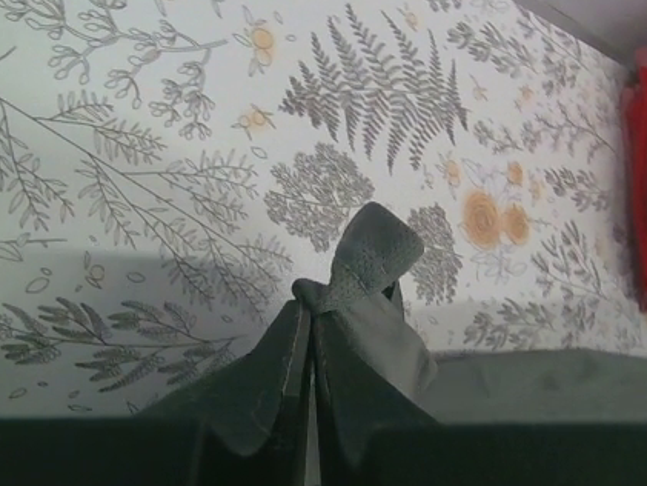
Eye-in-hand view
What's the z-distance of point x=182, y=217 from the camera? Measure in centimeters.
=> Point x=182, y=217 sits about 27.0 centimeters away.
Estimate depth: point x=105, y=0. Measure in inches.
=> Maybe 10.2 inches.
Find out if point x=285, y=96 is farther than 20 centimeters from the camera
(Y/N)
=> Y
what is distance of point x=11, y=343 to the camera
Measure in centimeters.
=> It's roughly 22.0 centimeters from the lens.
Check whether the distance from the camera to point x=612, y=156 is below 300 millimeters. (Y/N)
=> N
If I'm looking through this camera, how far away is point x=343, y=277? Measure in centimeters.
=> It's about 14.5 centimeters away.
